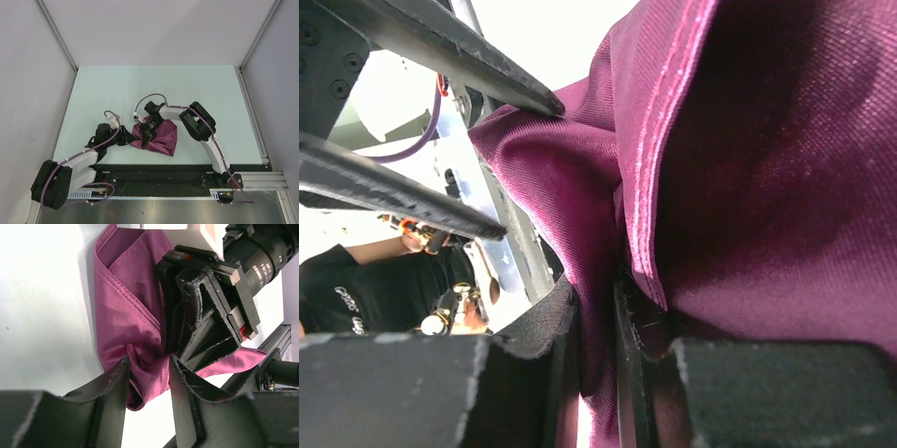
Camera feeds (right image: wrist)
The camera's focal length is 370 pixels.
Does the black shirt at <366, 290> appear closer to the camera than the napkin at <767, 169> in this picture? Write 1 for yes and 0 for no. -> 0
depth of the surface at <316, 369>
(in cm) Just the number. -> 3.3
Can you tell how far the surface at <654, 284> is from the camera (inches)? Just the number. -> 4.2
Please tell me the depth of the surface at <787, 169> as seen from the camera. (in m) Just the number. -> 0.083
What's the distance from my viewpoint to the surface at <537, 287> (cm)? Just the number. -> 32.7
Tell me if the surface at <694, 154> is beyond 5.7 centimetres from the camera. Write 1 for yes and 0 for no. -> 1
